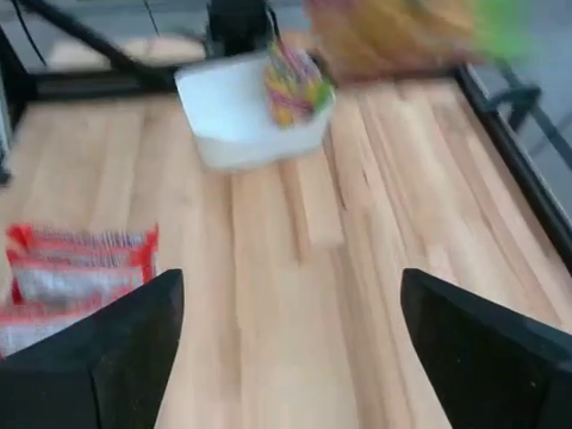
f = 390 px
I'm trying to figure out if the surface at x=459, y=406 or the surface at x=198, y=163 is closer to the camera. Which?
The surface at x=459, y=406
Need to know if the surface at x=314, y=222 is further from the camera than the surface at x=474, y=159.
No
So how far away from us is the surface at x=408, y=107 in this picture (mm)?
637 millimetres
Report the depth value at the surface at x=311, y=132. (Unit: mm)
524 millimetres
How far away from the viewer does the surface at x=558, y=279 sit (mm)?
463 millimetres
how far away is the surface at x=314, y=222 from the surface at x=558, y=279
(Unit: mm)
288 millimetres
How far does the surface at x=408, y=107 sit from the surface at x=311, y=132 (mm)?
208 millimetres
